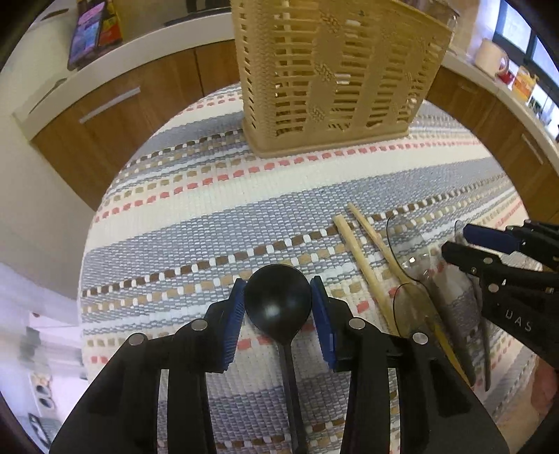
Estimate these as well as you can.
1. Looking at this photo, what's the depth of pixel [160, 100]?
around 28.7 cm
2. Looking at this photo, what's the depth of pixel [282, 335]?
around 10.5 cm
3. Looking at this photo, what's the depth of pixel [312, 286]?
around 11.5 cm
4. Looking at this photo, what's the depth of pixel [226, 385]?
around 10.3 cm
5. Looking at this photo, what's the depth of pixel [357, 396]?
around 4.4 cm
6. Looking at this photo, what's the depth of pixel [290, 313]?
around 10.6 cm
